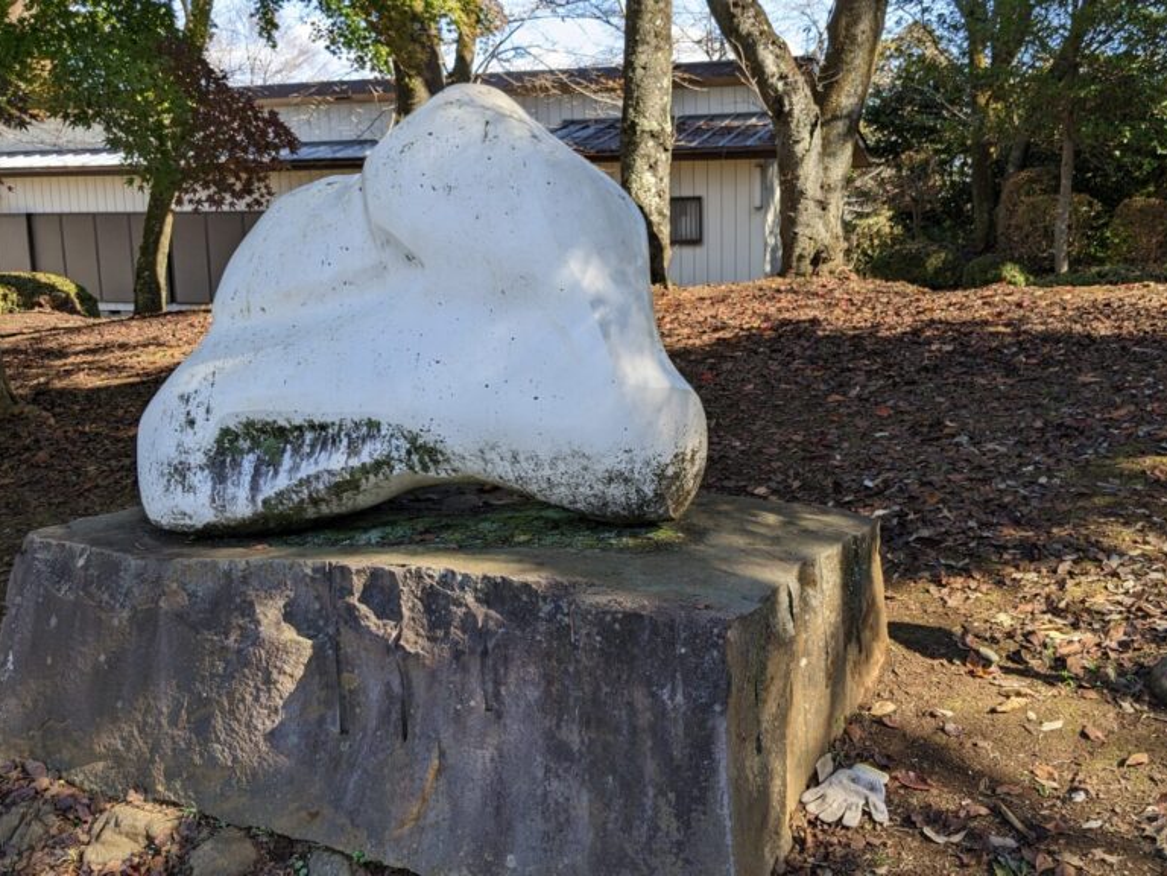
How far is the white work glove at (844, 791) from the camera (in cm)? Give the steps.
Edge pixels: (801, 797), (886, 796)
True span ≈ 25.0 cm
Span in pixels = √((886 − 801)² + (797 − 796)²) = 85 px
Focal length ≈ 1110 px
Depth = focal length × true span / span in pixels = 1110 × 25.0 / 85 = 326.5 cm
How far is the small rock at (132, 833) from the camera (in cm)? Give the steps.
Edge pixels: (82, 862), (181, 812)
True span ≈ 34.5 cm
Span in pixels = √((181 − 82)² + (862 − 812)²) = 111 px
Depth = focal length × true span / span in pixels = 1110 × 34.5 / 111 = 345.0 cm
